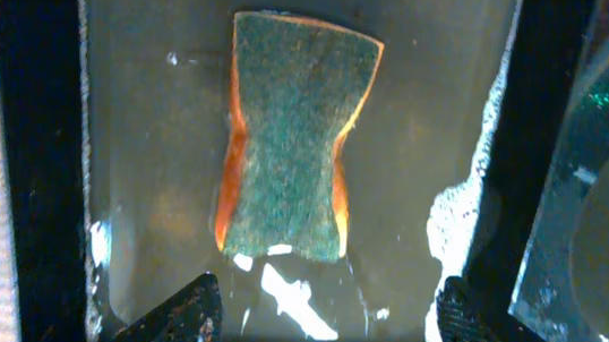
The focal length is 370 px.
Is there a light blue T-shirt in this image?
No

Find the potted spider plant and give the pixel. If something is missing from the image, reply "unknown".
unknown

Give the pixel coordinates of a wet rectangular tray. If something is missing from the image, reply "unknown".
x=33, y=164

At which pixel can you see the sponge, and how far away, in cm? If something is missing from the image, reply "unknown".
x=288, y=135, 13 centimetres

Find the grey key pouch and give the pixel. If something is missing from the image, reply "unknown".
unknown

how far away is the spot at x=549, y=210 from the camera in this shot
18 centimetres

